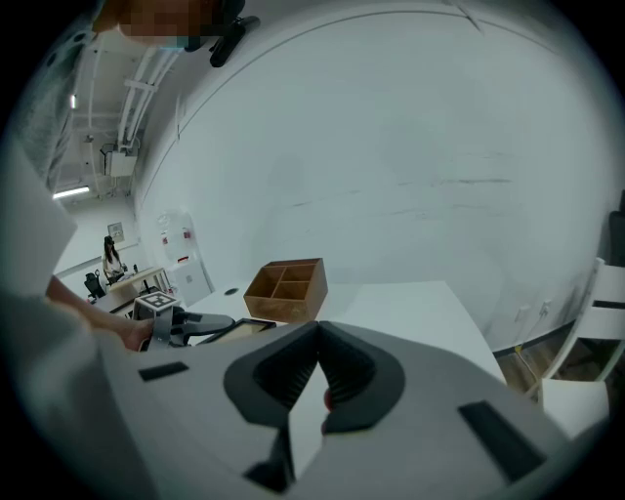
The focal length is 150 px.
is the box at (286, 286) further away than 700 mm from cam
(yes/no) no
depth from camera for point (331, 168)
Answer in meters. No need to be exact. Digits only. 0.57
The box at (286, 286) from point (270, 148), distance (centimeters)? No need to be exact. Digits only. 67
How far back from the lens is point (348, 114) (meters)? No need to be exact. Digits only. 0.48
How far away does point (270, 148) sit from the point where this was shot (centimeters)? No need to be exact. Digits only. 64
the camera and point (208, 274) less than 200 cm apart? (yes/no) yes
